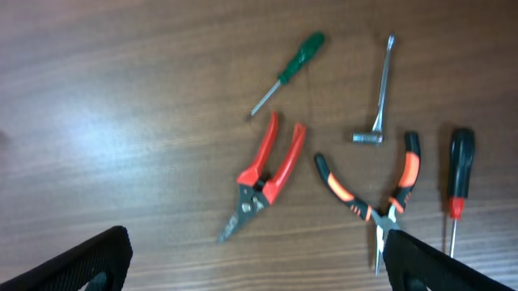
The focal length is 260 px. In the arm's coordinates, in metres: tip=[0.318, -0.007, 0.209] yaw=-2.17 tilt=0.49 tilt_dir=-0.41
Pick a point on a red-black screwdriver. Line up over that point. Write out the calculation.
Red-black screwdriver: at (463, 137)
Going straight down, the gripper lands at: (274, 184)
Gap right in the image: about 0.202 m
Gap up in the image: about 0.054 m
Image right, in the arm's axes = (cos(yaw), sin(yaw)) = (cos(-2.17), sin(-2.17)) = (-0.564, -0.826)
Image up, in the arm's axes = (-sin(yaw), cos(yaw)) = (0.826, -0.564)
Move = gap right * image right + gap up * image up = 0.202 * (-0.564, -0.826) + 0.054 * (0.826, -0.564) = (-0.069, -0.197) m
New position = tip + move = (0.318, -0.007) + (-0.069, -0.197) = (0.249, -0.204) m
Distance to move = sqrt((-0.069)^2 + (-0.197)^2) = 0.209 m
Lined up to begin with (within 0.02 m)? 0.209 >= 0.02, so no
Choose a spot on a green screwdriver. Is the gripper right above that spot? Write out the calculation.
Green screwdriver: at (310, 47)
Going straight down, the gripper lands at: (274, 184)
Gap right in the image: about 0.041 m
Gap up in the image: about 0.159 m
Image right, in the arm's axes = (cos(yaw), sin(yaw)) = (cos(-2.17), sin(-2.17)) = (-0.564, -0.826)
Image up, in the arm's axes = (-sin(yaw), cos(yaw)) = (0.826, -0.564)
Move = gap right * image right + gap up * image up = 0.041 * (-0.564, -0.826) + 0.159 * (0.826, -0.564) = (0.108, -0.124) m
New position = tip + move = (0.318, -0.007) + (0.108, -0.124) = (0.426, -0.131) m
Distance to move = sqrt(0.108^2 + (-0.124)^2) = 0.164 m
Lined up (within 0.02 m)? 0.164 >= 0.02, so no
